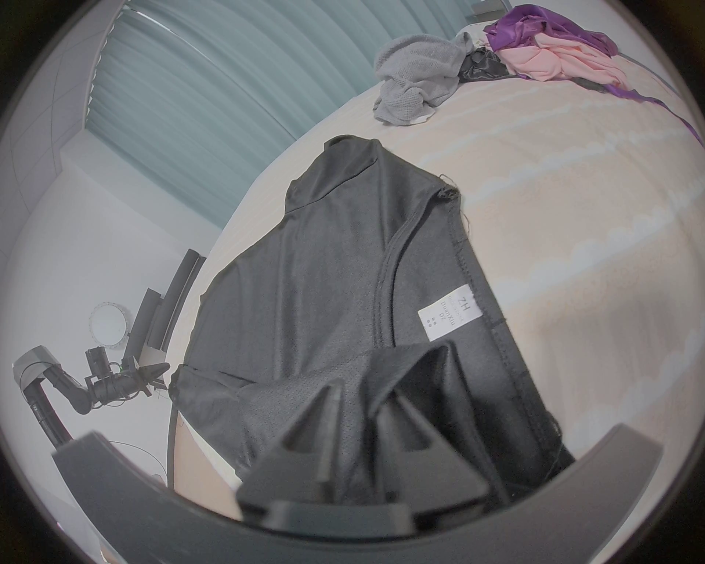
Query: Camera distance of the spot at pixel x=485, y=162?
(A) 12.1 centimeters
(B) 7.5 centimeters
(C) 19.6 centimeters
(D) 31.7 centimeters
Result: A
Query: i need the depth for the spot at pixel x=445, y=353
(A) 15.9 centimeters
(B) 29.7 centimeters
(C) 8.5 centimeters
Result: C
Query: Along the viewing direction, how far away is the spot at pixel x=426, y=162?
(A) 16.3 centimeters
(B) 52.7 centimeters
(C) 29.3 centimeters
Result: A
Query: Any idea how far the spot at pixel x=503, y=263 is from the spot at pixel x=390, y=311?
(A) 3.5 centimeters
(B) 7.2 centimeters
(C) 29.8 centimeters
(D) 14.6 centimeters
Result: B
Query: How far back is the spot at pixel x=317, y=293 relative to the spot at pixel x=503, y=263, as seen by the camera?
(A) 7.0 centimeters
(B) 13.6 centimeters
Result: A
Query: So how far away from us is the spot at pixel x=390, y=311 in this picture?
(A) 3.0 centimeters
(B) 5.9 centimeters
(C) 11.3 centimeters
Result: C
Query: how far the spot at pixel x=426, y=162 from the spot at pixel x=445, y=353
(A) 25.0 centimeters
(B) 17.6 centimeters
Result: B
